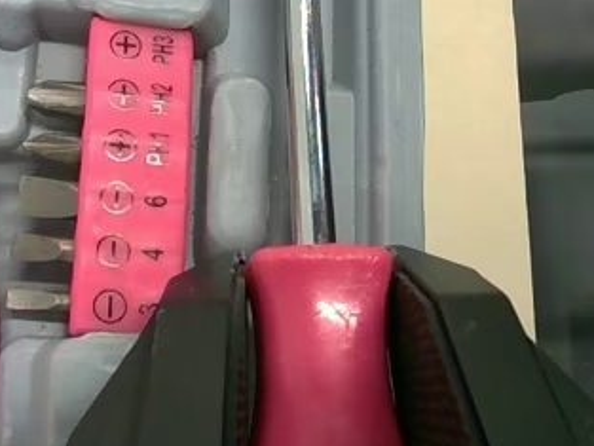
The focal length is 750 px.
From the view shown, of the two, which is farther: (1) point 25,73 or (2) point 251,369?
(1) point 25,73

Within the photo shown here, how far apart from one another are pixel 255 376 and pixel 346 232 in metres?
0.04

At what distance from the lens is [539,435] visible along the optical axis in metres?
0.06

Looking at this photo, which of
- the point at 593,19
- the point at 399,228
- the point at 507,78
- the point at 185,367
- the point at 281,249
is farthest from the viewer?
the point at 593,19

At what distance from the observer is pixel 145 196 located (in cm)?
10.9

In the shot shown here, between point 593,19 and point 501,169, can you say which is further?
point 593,19

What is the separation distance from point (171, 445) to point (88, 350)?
0.04 metres

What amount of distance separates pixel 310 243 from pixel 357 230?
14mm

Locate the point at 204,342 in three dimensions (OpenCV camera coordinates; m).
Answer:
(-0.009, 0.012, 0.074)

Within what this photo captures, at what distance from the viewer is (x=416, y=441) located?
8.1cm

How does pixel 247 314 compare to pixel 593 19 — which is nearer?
pixel 247 314

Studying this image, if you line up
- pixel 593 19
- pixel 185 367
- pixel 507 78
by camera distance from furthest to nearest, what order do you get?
pixel 593 19 > pixel 507 78 > pixel 185 367

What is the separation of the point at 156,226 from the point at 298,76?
32 mm

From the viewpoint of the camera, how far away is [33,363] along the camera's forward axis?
103mm

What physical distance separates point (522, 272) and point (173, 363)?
83 millimetres

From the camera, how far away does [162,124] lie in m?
0.11

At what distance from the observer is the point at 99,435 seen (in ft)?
0.21

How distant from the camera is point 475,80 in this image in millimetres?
139

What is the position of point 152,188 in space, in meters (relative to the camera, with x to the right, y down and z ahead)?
(-0.021, -0.005, 0.110)

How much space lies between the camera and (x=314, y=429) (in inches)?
3.21

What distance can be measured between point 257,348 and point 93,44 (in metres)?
0.05

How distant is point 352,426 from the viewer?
0.269 ft

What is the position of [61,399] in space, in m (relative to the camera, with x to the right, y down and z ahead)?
(-0.033, 0.025, 0.102)
